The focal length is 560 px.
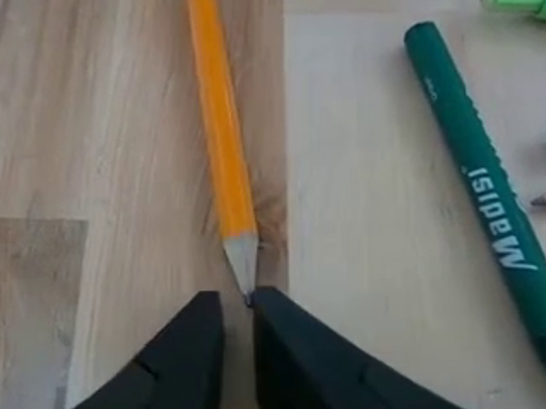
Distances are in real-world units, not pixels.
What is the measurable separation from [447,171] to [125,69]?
0.256 feet

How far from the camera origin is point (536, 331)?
109mm

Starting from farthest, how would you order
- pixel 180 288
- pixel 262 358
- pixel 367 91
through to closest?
pixel 367 91, pixel 180 288, pixel 262 358

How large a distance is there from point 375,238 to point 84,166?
0.066 metres

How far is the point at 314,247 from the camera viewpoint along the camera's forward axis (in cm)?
11.7

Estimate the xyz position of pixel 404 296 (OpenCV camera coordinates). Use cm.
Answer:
(2.5, 1.8, 11.4)

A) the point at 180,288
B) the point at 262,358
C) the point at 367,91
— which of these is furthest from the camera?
the point at 367,91

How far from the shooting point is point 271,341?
0.086m

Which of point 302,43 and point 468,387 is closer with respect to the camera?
point 468,387

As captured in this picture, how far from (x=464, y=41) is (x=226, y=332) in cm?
8.9

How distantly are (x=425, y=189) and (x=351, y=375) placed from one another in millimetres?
62

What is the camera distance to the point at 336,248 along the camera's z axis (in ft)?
0.384

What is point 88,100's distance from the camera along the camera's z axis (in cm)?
12.9

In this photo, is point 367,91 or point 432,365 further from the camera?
point 367,91

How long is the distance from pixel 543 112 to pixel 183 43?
84mm

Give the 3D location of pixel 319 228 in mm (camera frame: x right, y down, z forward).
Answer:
(9, 5, 119)

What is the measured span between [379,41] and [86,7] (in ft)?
0.245

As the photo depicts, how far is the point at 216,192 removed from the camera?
0.118 meters

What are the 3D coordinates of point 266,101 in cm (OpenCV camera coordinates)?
(-0.2, -2.4, 13.1)

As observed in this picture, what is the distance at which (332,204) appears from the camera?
0.121m

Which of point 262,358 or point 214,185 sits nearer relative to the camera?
point 262,358

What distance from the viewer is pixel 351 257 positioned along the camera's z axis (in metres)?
0.117

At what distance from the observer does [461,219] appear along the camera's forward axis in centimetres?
12.1
